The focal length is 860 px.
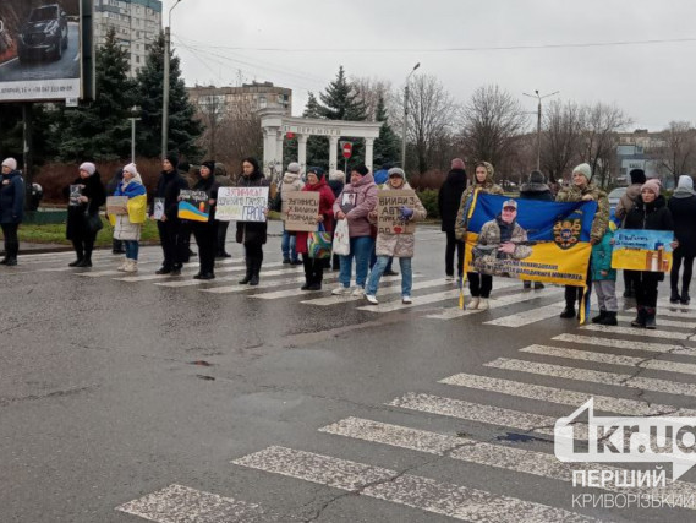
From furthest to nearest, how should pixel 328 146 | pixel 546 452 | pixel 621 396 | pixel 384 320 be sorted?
pixel 328 146 → pixel 384 320 → pixel 621 396 → pixel 546 452

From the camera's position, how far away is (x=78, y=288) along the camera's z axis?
13.2 metres

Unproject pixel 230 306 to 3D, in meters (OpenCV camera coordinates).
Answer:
(-1.62, 0.62, 11.76)

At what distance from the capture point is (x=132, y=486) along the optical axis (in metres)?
4.81

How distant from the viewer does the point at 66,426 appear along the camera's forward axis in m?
5.91

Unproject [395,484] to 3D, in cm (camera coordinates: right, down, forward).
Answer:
(28, 129, 495)

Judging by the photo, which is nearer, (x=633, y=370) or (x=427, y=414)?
(x=427, y=414)

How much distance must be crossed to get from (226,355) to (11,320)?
10.9 feet

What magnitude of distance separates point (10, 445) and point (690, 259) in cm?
1126

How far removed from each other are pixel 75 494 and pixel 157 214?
1099cm

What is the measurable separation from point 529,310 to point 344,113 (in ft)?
165

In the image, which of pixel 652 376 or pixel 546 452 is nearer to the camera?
pixel 546 452

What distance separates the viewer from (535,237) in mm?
11790

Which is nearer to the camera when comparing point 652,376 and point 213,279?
point 652,376

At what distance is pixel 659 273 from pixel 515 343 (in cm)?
258

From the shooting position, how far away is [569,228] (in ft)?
37.9

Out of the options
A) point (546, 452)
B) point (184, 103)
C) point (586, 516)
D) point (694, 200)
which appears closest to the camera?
point (586, 516)

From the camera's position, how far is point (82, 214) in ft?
52.3

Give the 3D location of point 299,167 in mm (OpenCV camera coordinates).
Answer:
(-903, -1738, 15777)

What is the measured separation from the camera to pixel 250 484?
16.1 ft

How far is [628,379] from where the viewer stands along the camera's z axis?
797 centimetres

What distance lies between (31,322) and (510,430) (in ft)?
20.8

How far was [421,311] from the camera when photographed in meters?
11.8
